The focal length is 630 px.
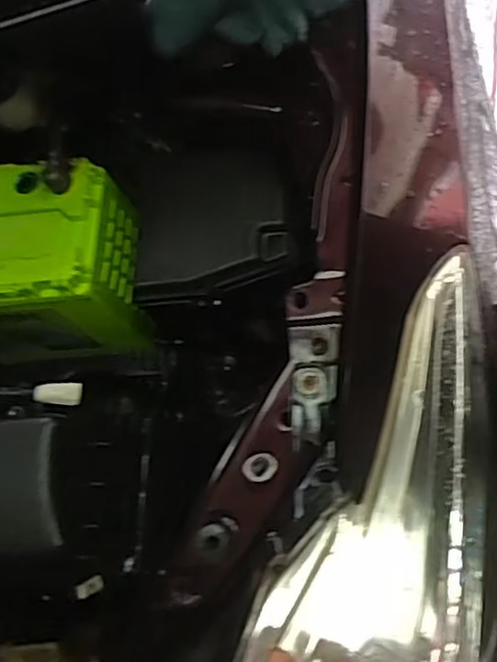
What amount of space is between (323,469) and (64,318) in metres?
0.286

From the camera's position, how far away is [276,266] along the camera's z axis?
526 mm

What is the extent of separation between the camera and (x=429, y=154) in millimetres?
502

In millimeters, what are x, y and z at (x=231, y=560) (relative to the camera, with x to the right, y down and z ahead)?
(-8, 157, 490)

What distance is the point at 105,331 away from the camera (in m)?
0.648

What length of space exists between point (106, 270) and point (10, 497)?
192mm

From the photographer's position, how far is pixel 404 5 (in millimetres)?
510

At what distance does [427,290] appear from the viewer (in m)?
0.489

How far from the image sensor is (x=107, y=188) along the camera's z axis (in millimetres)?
594

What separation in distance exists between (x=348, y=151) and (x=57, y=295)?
0.887 feet

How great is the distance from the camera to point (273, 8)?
0.460m

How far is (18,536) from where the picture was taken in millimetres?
529

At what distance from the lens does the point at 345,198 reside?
48.2cm

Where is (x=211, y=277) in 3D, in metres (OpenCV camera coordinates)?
(-0.028, -0.047, 0.526)

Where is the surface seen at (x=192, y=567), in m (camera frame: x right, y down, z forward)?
(-0.036, 0.160, 0.489)

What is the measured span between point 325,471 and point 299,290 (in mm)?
130

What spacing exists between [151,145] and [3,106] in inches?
5.40

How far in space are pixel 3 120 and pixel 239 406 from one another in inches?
14.22
